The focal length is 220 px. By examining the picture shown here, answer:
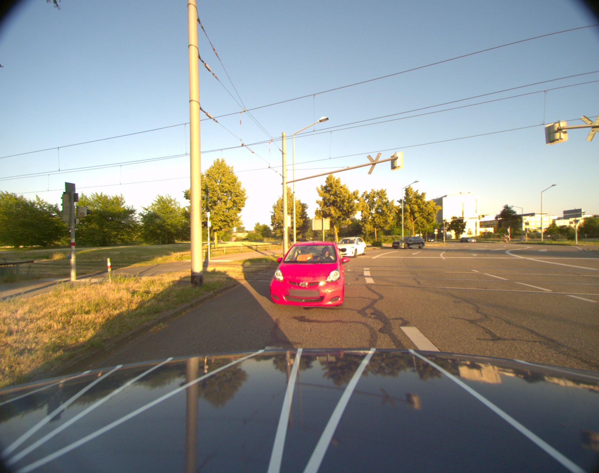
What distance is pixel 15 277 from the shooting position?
28.7 feet

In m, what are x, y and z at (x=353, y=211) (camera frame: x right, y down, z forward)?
(6.27, -2.87, 25.01)

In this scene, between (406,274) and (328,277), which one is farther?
(406,274)

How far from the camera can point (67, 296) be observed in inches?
234

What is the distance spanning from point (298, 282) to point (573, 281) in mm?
9584

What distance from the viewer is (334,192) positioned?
84.4 ft

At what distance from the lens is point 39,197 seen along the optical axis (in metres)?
35.8

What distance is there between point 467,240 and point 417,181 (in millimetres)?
34668

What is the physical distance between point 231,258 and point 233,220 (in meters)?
6.80

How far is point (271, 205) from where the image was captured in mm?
33048

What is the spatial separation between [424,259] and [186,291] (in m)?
14.8

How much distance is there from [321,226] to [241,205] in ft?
27.4

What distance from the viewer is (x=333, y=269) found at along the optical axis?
4952 millimetres

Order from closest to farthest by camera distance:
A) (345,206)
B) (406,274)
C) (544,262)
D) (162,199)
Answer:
(406,274) → (544,262) → (345,206) → (162,199)

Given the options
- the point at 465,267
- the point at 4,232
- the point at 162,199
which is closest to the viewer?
the point at 465,267

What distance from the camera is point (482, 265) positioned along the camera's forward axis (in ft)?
36.7

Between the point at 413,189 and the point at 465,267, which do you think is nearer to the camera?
the point at 465,267

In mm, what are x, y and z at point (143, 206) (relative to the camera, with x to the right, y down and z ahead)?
(-29373, -5546, 40995)

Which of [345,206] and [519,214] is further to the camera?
[519,214]

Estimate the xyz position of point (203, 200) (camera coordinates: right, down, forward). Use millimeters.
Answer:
(-9667, -3683, 22012)

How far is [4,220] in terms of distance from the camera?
30.7m

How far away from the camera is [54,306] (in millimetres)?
5126

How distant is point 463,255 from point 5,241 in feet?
185
